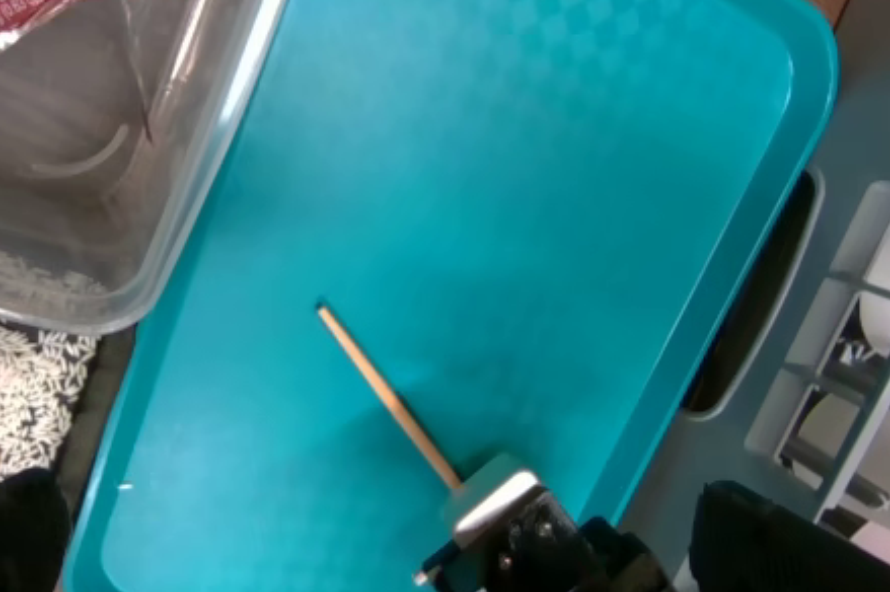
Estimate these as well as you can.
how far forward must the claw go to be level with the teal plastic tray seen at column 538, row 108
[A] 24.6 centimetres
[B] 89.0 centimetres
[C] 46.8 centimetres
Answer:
A
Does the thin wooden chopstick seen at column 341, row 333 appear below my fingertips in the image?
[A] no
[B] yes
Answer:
A
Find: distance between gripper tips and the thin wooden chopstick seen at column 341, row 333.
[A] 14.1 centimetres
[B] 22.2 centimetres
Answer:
B
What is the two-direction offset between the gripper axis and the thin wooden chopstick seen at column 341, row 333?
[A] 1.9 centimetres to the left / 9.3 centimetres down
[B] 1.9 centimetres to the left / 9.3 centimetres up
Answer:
A
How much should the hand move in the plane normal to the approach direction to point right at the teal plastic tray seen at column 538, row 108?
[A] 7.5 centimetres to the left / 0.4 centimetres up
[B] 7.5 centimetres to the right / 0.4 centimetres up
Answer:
B
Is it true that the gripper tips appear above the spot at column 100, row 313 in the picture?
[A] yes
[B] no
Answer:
B
